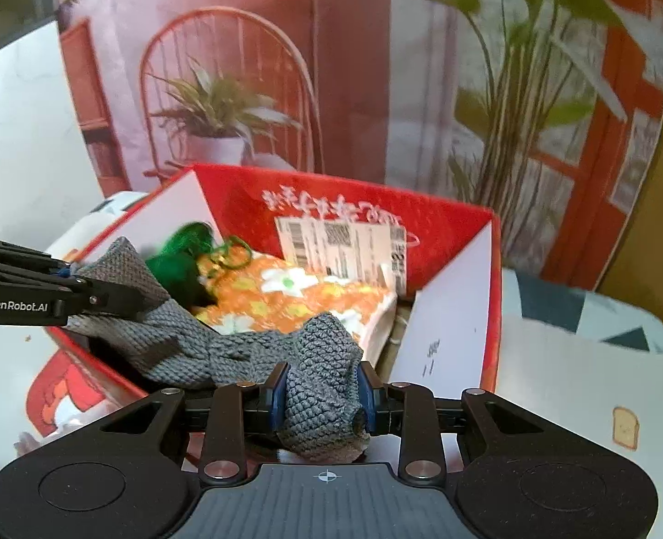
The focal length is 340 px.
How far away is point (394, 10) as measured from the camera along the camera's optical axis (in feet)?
1.126

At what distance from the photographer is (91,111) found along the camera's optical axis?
650 millimetres

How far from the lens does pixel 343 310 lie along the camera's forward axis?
269 millimetres

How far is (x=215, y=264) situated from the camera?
0.321 metres

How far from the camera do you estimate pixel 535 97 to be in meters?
0.338

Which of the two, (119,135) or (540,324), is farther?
(119,135)

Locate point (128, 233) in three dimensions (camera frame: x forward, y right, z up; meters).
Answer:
(0.271, -0.183, 0.035)

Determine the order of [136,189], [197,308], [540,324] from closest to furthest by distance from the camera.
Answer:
1. [197,308]
2. [540,324]
3. [136,189]

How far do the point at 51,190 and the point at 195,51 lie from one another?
2.721 feet

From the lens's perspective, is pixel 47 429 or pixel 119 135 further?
pixel 119 135

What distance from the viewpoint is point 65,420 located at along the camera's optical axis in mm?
239

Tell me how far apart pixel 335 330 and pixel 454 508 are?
0.098 meters

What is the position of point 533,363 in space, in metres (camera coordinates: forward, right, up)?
(0.286, 0.200, -0.089)

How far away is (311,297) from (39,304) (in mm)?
212

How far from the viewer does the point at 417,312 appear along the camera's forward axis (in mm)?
295

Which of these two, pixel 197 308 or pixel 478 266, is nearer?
pixel 478 266

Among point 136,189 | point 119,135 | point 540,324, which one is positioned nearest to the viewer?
point 540,324

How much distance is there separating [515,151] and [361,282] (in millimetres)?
295

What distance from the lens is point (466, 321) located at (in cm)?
19.9

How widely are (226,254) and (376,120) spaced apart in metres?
0.295

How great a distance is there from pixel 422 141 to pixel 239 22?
1.119ft

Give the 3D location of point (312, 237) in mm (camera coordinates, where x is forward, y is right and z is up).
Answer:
(332, -19, 31)

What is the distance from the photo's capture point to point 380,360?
289 millimetres
